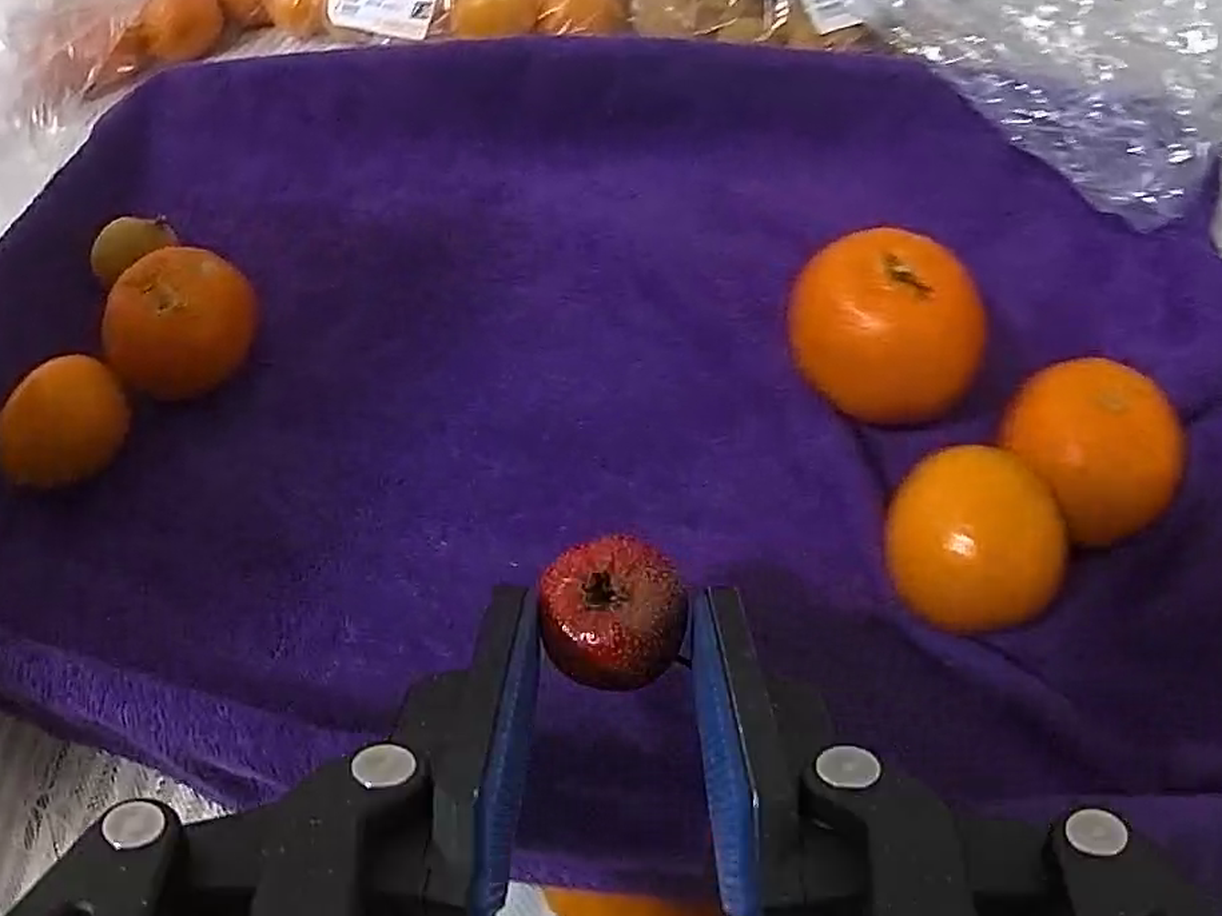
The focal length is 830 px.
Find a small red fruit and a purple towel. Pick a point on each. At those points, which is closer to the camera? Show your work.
Small red fruit: at (613, 610), depth ≈ 11.4 cm
Purple towel: at (466, 243), depth ≈ 22.3 cm
Compare the depths: 11.4 < 22.3
Closer to the camera: small red fruit
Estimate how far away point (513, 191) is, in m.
0.237
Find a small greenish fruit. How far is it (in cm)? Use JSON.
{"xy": [128, 246], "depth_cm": 20.3}
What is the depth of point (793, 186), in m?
0.226
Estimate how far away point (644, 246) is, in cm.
21.5
